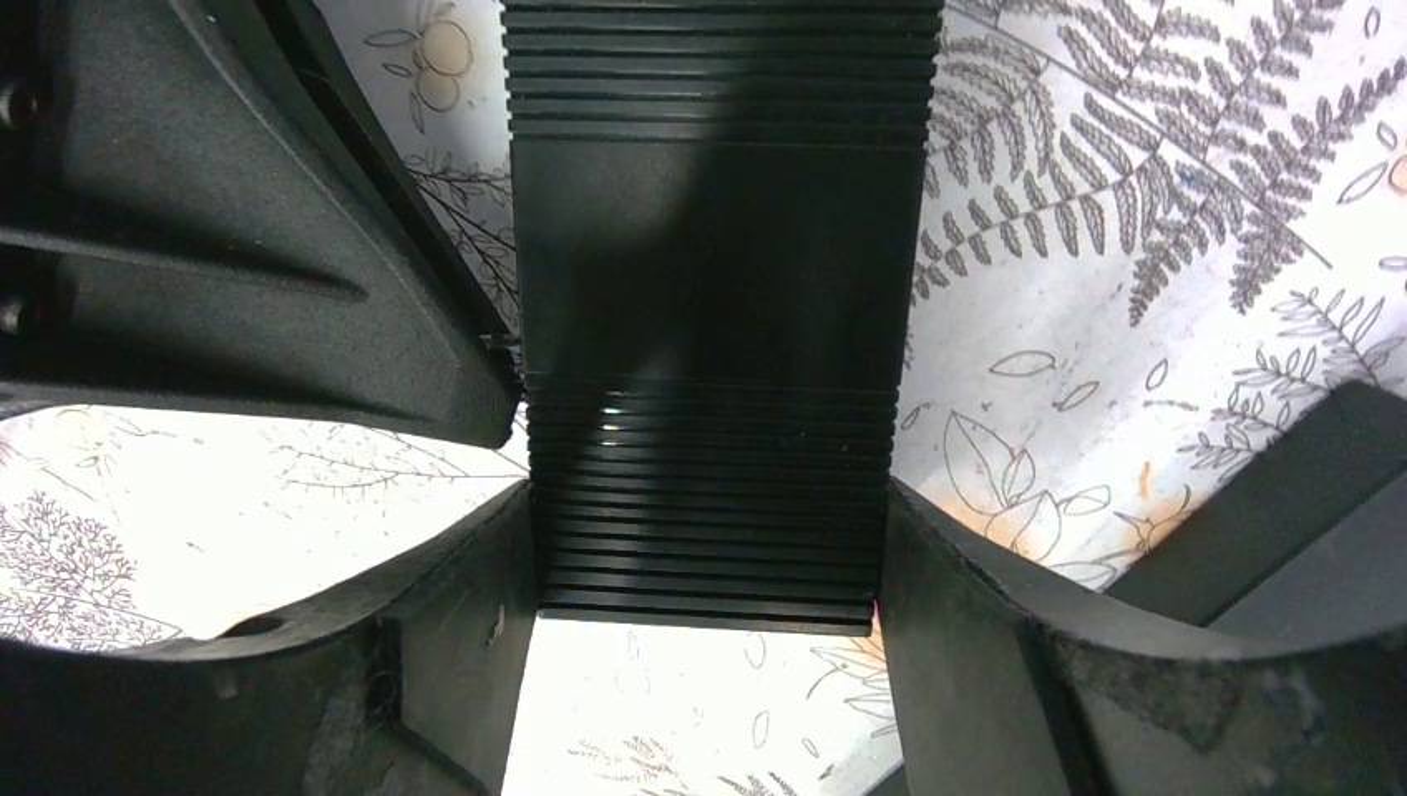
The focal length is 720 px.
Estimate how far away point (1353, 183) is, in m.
0.127
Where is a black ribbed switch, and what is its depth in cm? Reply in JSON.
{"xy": [720, 131], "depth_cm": 10.8}
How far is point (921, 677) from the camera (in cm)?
10.6
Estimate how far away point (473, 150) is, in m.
0.143
